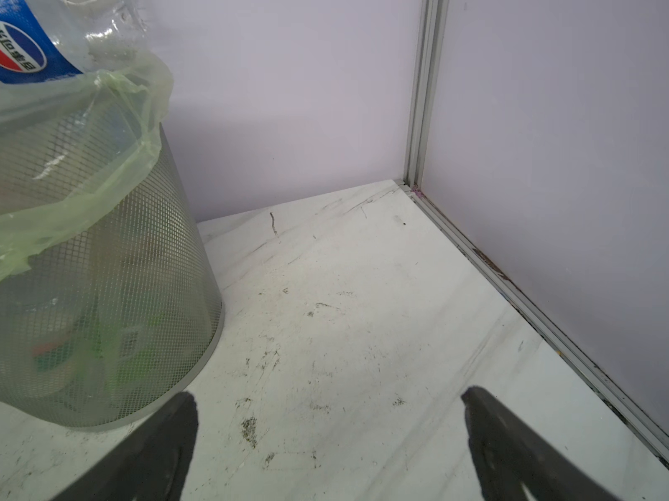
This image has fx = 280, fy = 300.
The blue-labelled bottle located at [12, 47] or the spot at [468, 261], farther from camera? The spot at [468, 261]
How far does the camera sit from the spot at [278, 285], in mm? 424 mm
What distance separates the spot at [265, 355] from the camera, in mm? 345 mm
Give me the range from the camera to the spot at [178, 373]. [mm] 303 mm
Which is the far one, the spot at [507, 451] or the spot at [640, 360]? The spot at [640, 360]
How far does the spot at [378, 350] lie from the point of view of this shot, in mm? 344 mm
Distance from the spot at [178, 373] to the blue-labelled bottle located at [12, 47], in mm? 277 mm
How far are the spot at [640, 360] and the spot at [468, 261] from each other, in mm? 202 mm
